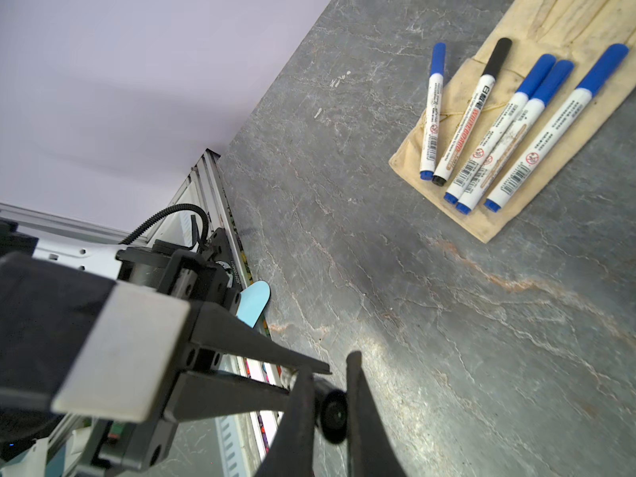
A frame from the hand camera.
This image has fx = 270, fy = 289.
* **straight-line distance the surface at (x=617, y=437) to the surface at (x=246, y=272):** 41 centimetres.
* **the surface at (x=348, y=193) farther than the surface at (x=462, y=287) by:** 10 centimetres.
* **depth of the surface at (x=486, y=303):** 22 centimetres.
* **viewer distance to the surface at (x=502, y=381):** 20 centimetres.
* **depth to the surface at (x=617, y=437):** 16 centimetres.
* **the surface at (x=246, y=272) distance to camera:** 44 centimetres.
